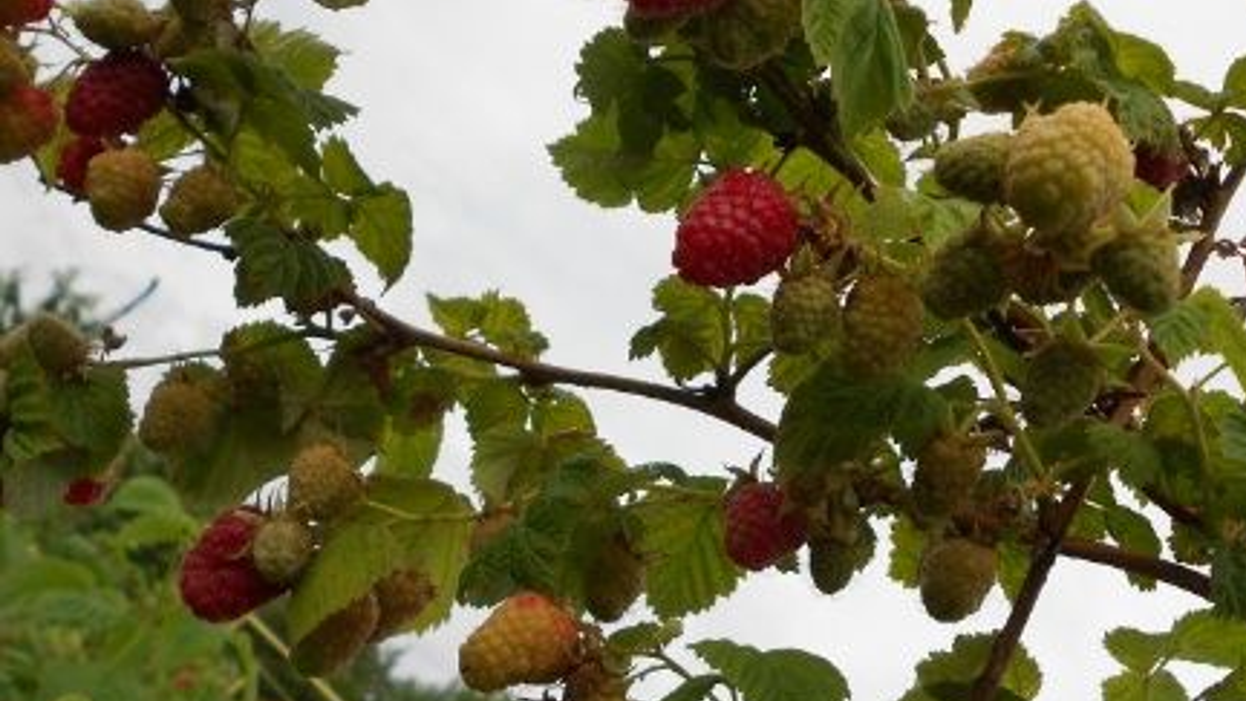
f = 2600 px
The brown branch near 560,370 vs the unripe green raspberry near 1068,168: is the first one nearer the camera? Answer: no
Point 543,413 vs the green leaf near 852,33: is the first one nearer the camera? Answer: no
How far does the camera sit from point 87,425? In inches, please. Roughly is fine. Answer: 18 in
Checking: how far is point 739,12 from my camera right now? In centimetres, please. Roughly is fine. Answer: 38 cm
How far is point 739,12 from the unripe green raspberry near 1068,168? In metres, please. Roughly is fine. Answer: 0.06 m
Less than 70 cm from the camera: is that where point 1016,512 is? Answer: yes
